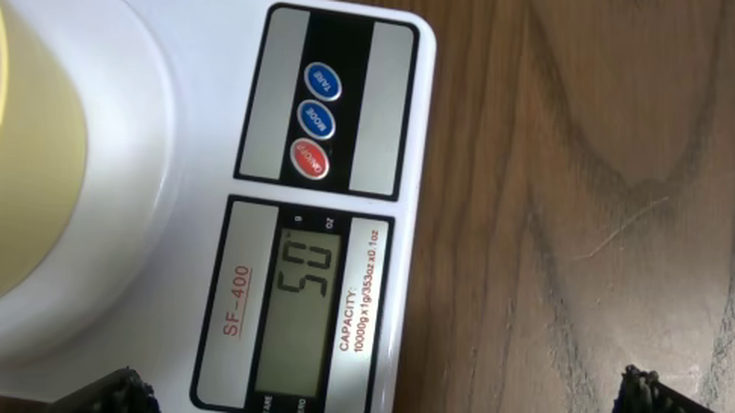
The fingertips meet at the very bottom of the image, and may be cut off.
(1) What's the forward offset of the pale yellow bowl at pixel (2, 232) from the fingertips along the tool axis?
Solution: 3.3 centimeters.
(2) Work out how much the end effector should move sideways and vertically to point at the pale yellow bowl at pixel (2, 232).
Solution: 9.1 centimeters left, then 2.1 centimeters up.
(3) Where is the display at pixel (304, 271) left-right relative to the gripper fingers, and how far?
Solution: 2.6 centimeters left.
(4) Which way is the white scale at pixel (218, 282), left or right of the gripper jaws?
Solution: Left.
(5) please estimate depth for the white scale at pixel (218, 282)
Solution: 15.8 centimeters.
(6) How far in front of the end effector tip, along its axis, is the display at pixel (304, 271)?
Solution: 6.7 centimeters.
